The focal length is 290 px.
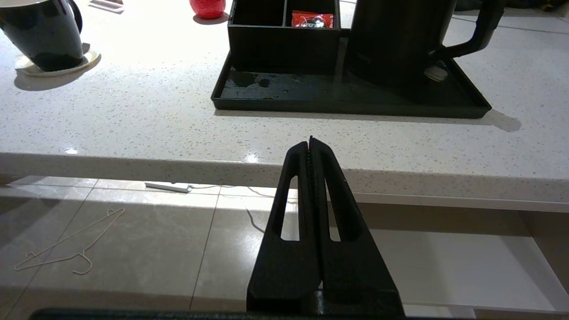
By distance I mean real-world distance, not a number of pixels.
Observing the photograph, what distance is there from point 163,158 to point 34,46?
0.958ft

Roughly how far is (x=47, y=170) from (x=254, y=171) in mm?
236

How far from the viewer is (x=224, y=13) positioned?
1.889ft

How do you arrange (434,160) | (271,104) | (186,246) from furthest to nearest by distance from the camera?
(186,246) → (271,104) → (434,160)

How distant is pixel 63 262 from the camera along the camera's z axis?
1.042 m

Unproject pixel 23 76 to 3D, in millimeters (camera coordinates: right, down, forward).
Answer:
(-369, -119, 404)

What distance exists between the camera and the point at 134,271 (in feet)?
3.360

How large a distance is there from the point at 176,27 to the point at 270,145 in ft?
1.157

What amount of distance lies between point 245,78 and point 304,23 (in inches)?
4.88

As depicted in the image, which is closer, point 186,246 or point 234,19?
point 234,19

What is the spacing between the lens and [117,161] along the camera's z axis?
30.5cm

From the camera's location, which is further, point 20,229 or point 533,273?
point 20,229

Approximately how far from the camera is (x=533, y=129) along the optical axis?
33.8cm

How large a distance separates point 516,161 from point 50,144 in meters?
0.507

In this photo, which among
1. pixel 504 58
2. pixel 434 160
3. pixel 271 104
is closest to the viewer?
pixel 434 160

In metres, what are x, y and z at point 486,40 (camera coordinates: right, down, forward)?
(0.241, -0.143, 0.334)

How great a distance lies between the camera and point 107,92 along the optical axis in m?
0.379

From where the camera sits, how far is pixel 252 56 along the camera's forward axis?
0.419 meters

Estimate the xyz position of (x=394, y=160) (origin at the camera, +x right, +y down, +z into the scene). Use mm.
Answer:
(115, -1, 296)

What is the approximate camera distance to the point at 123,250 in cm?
108.3

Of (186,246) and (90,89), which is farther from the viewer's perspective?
(186,246)

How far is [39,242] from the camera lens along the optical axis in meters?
1.110

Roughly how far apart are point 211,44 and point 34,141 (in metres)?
0.279
